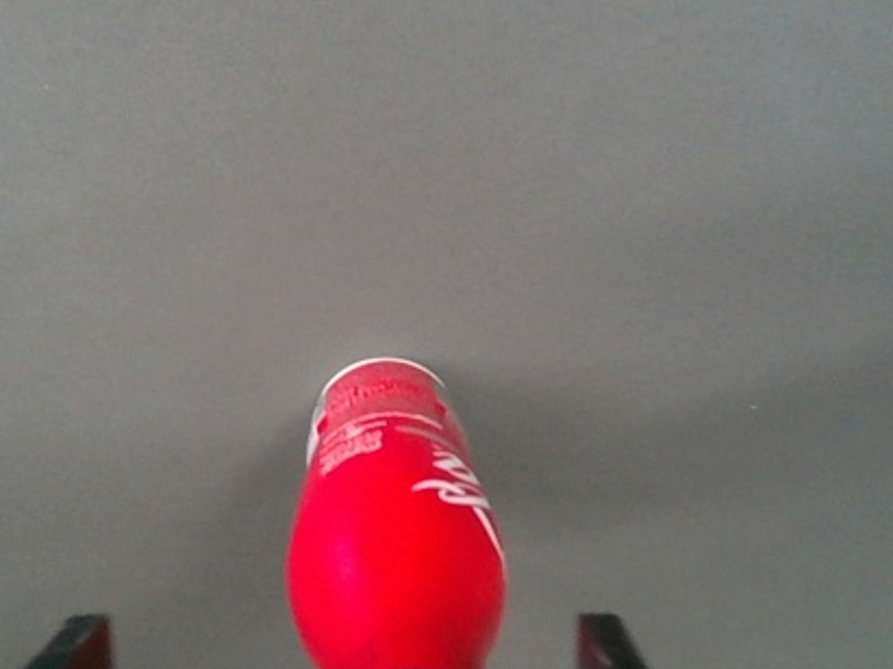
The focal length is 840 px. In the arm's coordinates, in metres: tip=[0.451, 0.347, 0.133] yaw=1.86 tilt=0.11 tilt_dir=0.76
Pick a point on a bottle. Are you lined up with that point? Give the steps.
Bottle: pixel (398, 574)
Spot straight below the gripper: (336, 593)
Gap right in the image ≈ 0.013 m
Gap up in the image ≈ 0.004 m
Image right, in the arm's axes = (cos(yaw), sin(yaw)) = (cos(1.86), sin(1.86)) = (-0.285, 0.958)
Image up, in the arm's axes = (-sin(yaw), cos(yaw)) = (-0.958, -0.285)
Move = gap right × image right + gap up × image up = 0.013 × (-0.285, 0.958) + 0.004 × (-0.958, -0.285) = (-0.008, 0.011) m
New position = tip + move = (0.451, 0.347) + (-0.008, 0.011) = (0.443, 0.358) m
Distance to move = √((-0.008)² + 0.011²) = 0.014 m
Lined up (within 0.02 m)? 0.014 < 0.02, so yes
